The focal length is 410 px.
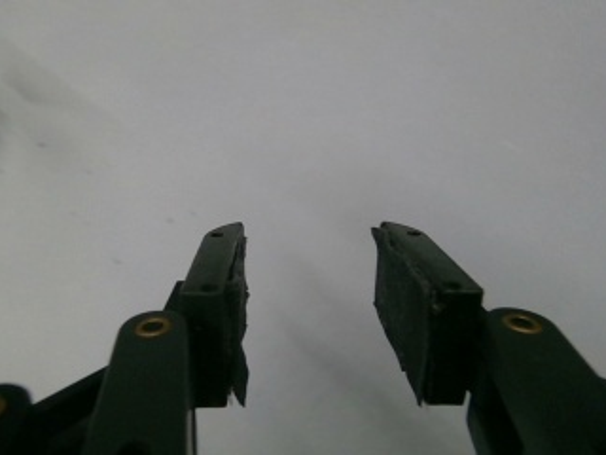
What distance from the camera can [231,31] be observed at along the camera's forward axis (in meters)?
0.235

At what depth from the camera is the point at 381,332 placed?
0.150 m

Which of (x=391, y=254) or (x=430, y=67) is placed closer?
(x=391, y=254)

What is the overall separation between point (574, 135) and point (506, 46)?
0.206 ft

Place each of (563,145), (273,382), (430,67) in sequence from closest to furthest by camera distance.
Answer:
1. (273,382)
2. (563,145)
3. (430,67)

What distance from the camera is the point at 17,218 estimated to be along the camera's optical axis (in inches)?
7.07

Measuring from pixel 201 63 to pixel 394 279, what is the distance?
18.5cm

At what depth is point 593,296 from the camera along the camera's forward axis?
0.505 feet

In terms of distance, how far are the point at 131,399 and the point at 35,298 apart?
140 mm

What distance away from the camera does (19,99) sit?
0.720 feet

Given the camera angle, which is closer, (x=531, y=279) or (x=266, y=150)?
(x=531, y=279)

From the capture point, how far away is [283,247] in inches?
6.58

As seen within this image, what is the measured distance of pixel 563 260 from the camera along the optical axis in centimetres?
16.1

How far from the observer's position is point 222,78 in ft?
0.710

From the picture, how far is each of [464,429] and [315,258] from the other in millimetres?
76

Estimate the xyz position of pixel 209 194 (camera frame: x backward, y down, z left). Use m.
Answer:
(-0.181, -0.015, 0.042)

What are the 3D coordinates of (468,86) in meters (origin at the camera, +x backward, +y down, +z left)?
(-0.206, -0.069, -0.080)

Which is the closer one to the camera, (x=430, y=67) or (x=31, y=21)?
(x=430, y=67)

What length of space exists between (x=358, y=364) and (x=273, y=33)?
0.184 metres

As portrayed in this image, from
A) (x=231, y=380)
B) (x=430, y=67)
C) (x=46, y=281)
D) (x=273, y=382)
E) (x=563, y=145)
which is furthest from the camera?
(x=430, y=67)

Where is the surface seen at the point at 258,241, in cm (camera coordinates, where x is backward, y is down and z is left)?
(-16.9, 0.6, 1.9)

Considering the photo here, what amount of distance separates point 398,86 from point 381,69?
1.5 centimetres

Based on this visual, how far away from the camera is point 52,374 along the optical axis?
0.479ft
